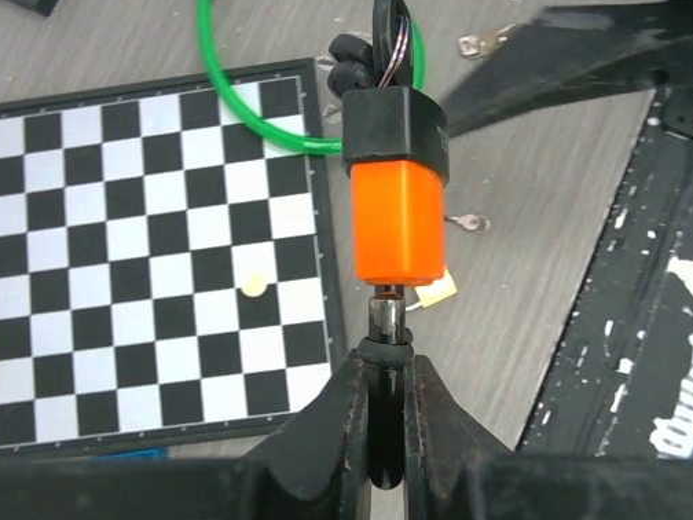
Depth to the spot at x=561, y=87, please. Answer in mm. It's 196 millimeters away.
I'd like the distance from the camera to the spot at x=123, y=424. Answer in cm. I'd estimate 49.7 centimeters.
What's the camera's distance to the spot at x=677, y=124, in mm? Somewhere near 496 millimeters.
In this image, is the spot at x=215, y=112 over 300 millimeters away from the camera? yes
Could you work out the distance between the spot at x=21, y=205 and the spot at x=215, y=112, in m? Roughly 0.188 meters.
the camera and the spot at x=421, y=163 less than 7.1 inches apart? yes
